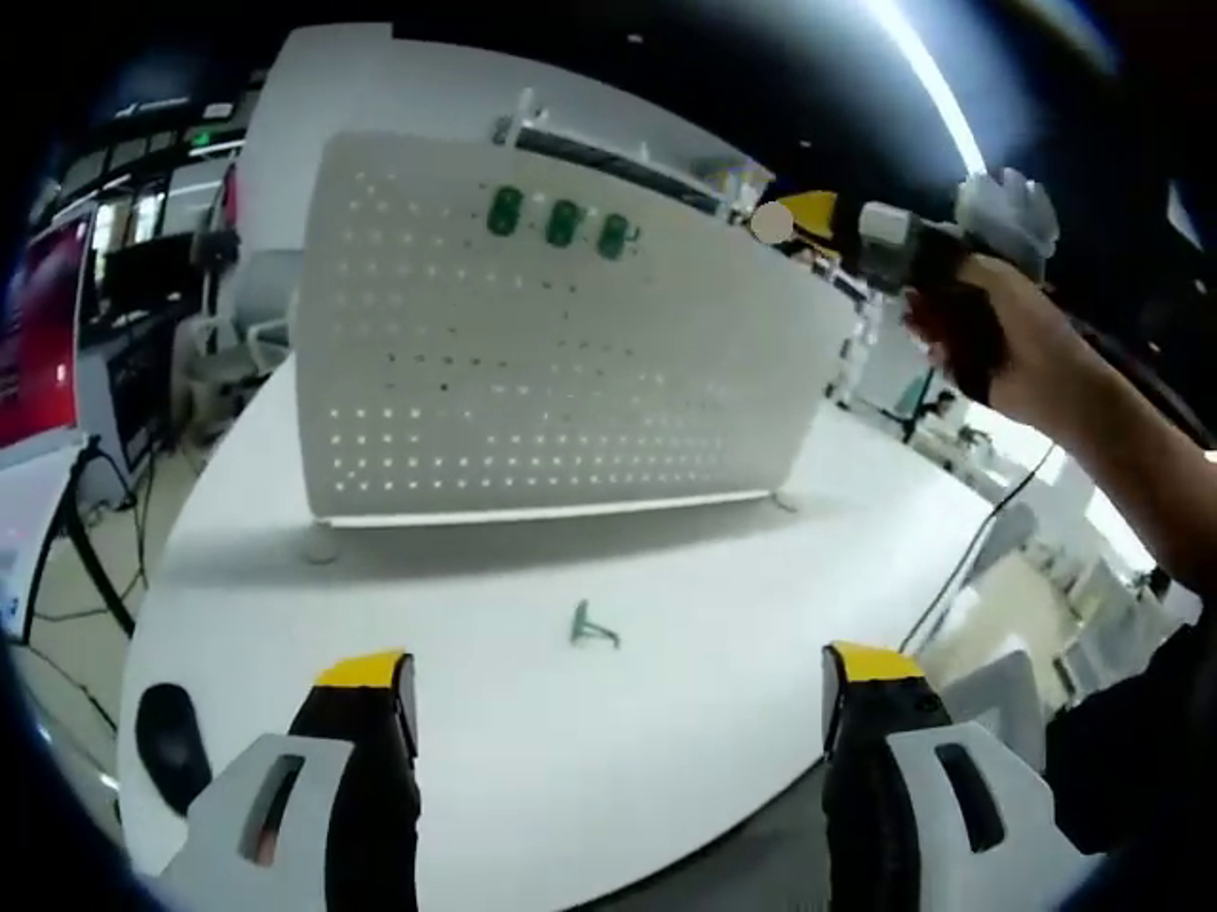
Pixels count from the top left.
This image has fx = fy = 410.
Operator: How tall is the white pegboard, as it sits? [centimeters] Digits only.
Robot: 35.5
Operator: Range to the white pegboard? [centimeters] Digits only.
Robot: 32.4
